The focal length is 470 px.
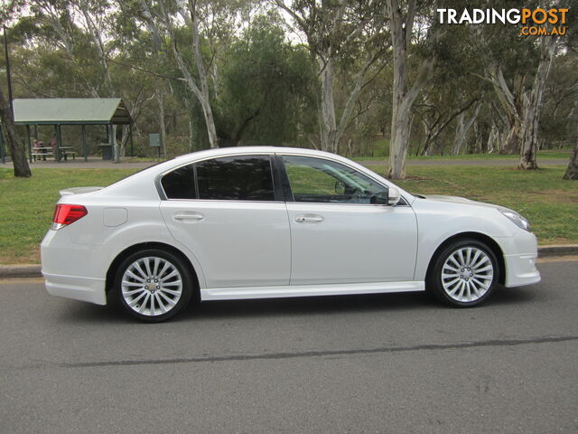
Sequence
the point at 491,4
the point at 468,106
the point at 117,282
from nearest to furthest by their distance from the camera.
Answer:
the point at 117,282
the point at 491,4
the point at 468,106

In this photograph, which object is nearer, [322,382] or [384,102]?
[322,382]

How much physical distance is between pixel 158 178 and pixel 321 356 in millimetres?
2267

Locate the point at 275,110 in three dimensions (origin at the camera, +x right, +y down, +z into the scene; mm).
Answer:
(-770, -5836, 25938)

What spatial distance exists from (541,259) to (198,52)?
57.4 ft

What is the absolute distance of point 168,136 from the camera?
2110 inches

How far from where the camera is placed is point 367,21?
16.8 m

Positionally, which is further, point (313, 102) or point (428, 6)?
point (313, 102)

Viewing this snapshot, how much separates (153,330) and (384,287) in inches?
89.2

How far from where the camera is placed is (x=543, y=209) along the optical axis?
9977 mm

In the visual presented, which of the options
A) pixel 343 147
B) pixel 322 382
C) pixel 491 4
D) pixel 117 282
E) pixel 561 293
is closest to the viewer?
pixel 322 382

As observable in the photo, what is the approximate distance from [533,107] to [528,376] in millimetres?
18392

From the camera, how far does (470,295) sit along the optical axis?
16.0 feet

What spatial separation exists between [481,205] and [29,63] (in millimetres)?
49459

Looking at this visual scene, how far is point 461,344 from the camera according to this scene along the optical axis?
4.01 m

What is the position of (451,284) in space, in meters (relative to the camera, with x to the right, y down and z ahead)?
(1.66, 0.69, 4.83)

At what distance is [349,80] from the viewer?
3344 cm

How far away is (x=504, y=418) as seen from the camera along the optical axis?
9.61ft

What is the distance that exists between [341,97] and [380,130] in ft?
23.0

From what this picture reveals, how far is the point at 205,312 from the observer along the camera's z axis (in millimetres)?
4867

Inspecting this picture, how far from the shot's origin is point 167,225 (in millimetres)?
4398

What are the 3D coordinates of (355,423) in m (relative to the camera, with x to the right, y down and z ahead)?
(0.41, 1.26, 2.89)

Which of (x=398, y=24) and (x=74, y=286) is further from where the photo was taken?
(x=398, y=24)
